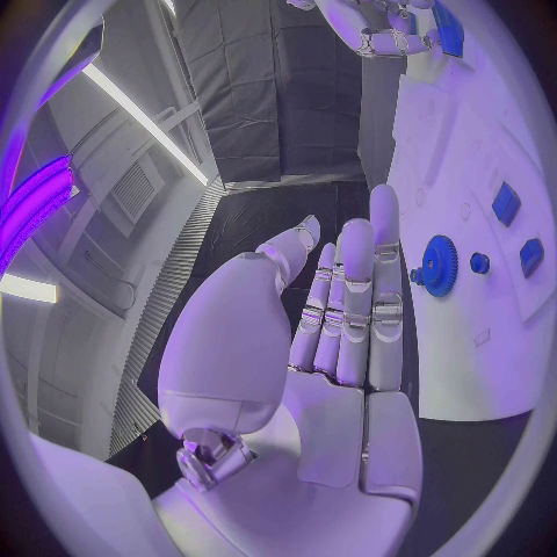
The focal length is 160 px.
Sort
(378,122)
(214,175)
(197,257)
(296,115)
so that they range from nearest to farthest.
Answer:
(378,122)
(296,115)
(197,257)
(214,175)

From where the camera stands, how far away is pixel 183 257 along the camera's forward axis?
111.8 cm

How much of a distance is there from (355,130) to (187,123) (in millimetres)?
2190

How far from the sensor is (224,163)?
1133 millimetres

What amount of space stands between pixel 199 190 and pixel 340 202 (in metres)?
1.517

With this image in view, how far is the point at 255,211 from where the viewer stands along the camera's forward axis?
1096mm

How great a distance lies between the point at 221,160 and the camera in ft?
3.671

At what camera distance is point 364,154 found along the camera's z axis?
43.8 centimetres

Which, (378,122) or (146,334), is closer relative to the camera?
(378,122)

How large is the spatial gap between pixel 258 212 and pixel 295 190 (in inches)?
11.96

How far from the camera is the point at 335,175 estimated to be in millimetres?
1056

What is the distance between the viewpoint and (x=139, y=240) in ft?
4.323

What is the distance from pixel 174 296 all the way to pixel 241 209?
2.365ft

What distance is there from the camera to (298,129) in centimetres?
87.3

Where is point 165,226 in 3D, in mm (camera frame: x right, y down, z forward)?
(-1228, -451, 1374)

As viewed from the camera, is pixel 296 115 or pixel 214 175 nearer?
pixel 296 115

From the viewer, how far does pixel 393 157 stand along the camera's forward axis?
238 millimetres

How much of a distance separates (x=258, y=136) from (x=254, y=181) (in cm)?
37.7

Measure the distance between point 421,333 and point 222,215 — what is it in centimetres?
133.2

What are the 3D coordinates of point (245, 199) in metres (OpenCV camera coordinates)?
(-0.296, -0.533, 1.214)

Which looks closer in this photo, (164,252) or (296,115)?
(296,115)

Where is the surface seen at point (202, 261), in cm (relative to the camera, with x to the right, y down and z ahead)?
(-55.2, -10.3, 102.2)

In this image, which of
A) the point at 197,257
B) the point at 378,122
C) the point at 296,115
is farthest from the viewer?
the point at 197,257
